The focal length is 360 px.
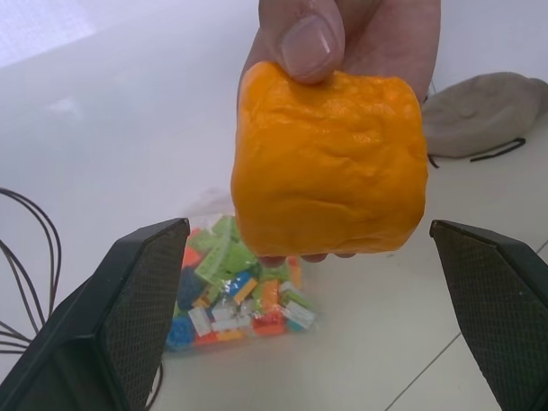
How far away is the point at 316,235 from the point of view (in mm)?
103

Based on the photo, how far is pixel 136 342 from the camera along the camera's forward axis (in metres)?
0.070

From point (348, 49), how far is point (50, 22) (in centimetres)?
55.3

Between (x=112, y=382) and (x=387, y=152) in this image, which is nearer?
(x=112, y=382)

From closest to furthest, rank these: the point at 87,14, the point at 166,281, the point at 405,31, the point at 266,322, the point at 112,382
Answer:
the point at 112,382 < the point at 166,281 < the point at 405,31 < the point at 266,322 < the point at 87,14

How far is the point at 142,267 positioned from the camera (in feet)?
0.239

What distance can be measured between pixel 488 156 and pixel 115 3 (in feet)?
2.016

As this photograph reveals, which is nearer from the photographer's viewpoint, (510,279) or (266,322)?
(510,279)

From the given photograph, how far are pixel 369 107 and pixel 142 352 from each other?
0.082 metres

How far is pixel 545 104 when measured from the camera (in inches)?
22.97

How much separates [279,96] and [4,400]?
0.084 m

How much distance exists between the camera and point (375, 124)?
0.097 meters

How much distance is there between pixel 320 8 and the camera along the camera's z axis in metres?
0.090

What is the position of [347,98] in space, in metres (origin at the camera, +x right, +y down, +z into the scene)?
(0.021, -0.030, 0.098)

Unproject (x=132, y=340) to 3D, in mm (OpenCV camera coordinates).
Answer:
(-27, 26, 69)

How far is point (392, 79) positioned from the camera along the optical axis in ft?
0.342

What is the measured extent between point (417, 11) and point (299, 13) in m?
0.067

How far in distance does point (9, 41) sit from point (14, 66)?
0.034 m

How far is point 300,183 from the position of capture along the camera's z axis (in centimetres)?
9.3

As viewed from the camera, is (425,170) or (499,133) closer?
(425,170)

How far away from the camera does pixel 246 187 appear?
0.316 feet

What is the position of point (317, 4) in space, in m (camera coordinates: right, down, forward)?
(0.011, -0.052, 0.091)

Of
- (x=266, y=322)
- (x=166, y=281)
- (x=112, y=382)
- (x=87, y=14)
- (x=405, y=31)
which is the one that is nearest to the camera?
(x=112, y=382)
